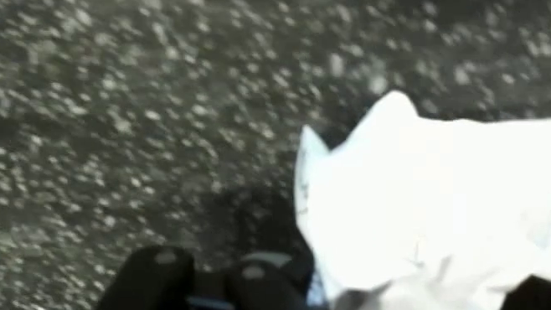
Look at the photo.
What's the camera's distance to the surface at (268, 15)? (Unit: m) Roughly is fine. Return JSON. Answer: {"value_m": 0.13}
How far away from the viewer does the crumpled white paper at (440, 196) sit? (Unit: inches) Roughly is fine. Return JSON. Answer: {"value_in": 5}
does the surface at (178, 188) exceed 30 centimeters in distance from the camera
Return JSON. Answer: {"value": false}
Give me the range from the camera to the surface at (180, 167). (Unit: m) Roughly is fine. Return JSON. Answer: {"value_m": 0.16}
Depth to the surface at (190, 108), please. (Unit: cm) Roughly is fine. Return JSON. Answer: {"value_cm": 15}
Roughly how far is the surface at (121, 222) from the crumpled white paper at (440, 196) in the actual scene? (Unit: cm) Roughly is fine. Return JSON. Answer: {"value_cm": 9}
